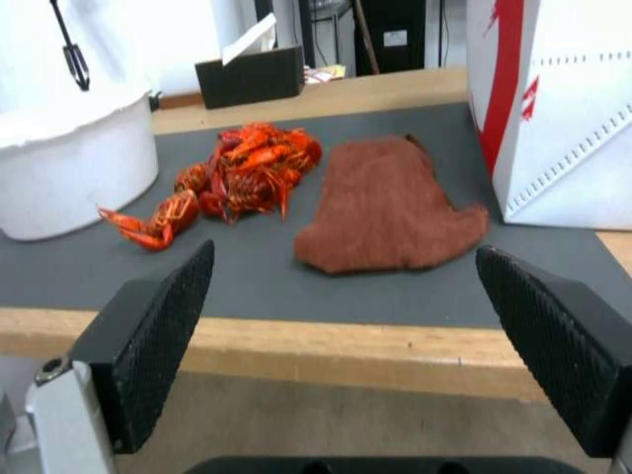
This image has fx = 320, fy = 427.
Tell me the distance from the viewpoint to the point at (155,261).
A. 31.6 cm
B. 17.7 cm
A
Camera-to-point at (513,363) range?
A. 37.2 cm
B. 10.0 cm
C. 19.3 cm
C
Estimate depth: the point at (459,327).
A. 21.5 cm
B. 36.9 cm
A
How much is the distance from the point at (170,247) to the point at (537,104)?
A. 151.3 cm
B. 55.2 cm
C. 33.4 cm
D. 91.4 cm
C
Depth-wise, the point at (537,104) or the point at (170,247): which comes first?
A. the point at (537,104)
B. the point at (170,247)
A
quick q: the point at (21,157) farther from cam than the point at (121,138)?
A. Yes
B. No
B
